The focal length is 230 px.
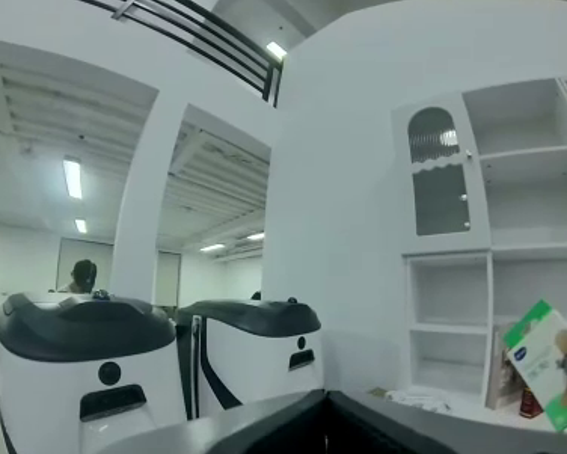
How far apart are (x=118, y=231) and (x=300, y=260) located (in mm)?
1097

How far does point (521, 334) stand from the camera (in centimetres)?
14.2

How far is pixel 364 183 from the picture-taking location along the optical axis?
4.079 ft

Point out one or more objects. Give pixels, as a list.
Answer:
- packet (546, 362)

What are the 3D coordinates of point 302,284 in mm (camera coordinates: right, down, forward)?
(116, 366, 1426)

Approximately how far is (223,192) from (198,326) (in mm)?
2898

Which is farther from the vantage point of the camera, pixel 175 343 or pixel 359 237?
pixel 359 237

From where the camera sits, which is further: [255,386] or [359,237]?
[359,237]

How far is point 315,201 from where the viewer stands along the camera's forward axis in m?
1.510

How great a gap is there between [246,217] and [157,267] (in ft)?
11.494

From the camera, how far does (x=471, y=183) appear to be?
612 mm

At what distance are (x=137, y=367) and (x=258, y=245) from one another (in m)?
4.713

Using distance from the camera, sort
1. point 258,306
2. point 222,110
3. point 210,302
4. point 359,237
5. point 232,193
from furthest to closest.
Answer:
point 232,193
point 222,110
point 359,237
point 210,302
point 258,306

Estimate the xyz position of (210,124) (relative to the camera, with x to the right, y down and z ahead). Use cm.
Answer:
(-59.1, -82.9, 183.0)

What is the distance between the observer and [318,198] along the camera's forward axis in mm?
1496

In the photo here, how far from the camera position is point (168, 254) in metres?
6.410

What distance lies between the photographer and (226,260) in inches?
243.79

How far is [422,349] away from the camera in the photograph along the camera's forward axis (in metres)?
0.755
